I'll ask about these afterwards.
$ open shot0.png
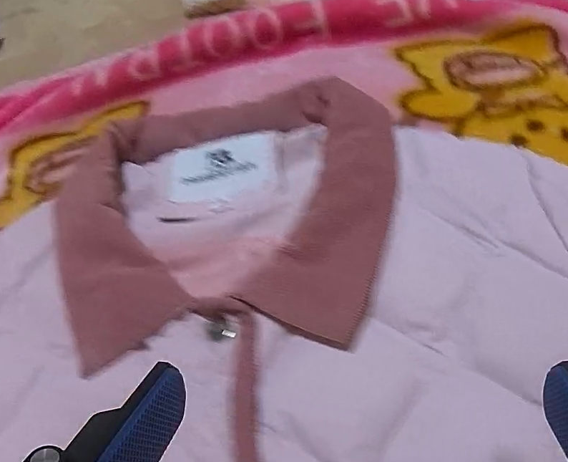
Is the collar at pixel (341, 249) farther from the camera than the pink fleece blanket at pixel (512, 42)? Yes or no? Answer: no
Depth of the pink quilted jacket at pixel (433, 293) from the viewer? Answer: 21 centimeters
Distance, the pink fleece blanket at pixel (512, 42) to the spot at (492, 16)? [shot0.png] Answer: 3 centimeters
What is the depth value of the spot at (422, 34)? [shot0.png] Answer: 38 centimeters
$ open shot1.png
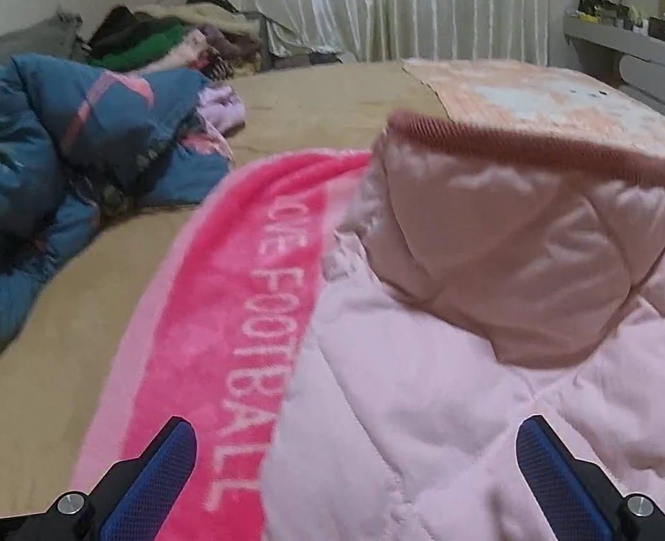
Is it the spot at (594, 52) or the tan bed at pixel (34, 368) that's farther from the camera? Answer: the spot at (594, 52)
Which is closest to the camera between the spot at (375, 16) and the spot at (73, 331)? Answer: the spot at (73, 331)
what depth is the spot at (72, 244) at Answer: 51 centimeters
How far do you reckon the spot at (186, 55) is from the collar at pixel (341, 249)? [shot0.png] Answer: 28 centimeters
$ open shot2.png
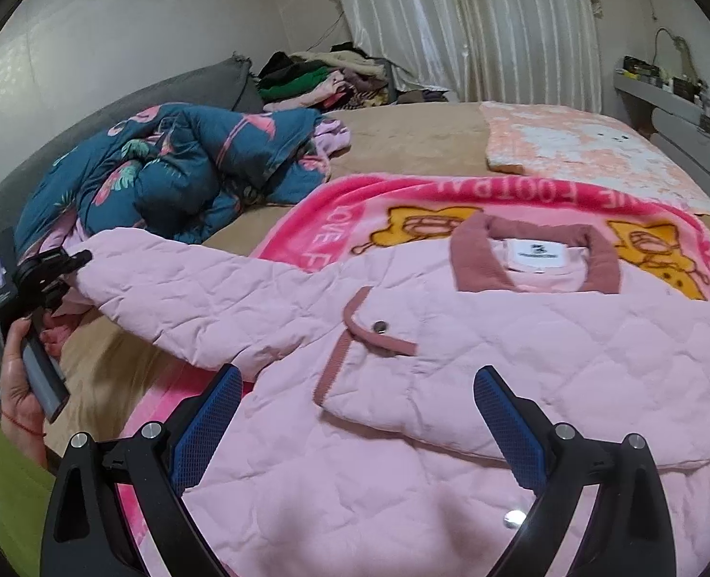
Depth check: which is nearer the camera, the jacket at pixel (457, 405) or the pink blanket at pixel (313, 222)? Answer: the jacket
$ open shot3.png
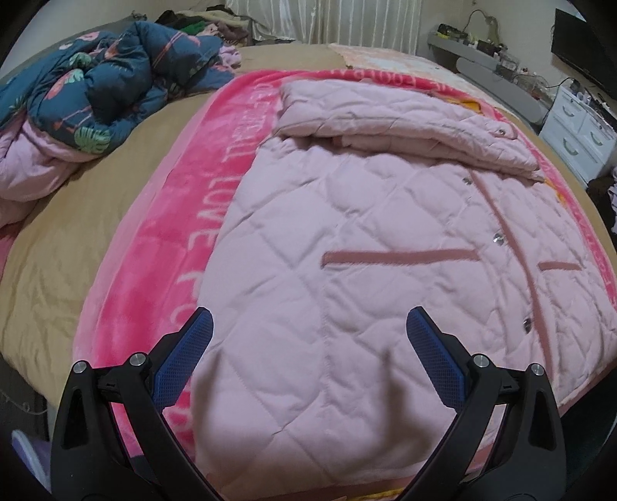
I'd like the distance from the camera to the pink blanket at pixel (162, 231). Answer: 24 centimeters
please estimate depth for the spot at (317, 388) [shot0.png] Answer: 20 centimeters
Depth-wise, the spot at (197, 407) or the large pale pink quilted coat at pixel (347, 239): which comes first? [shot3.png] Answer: the spot at (197, 407)
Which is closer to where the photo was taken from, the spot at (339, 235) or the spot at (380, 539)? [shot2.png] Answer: the spot at (380, 539)
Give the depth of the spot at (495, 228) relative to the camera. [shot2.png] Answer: 38 centimeters
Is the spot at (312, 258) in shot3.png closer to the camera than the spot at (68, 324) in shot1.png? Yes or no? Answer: yes
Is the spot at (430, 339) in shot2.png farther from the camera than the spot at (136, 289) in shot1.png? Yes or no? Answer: no
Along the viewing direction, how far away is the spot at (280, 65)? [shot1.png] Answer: 211 centimeters
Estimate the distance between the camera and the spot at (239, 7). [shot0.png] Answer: 51 centimeters
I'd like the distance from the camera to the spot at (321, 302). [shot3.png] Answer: 16 centimeters
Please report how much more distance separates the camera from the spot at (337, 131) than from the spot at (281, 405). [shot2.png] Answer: 61 centimeters
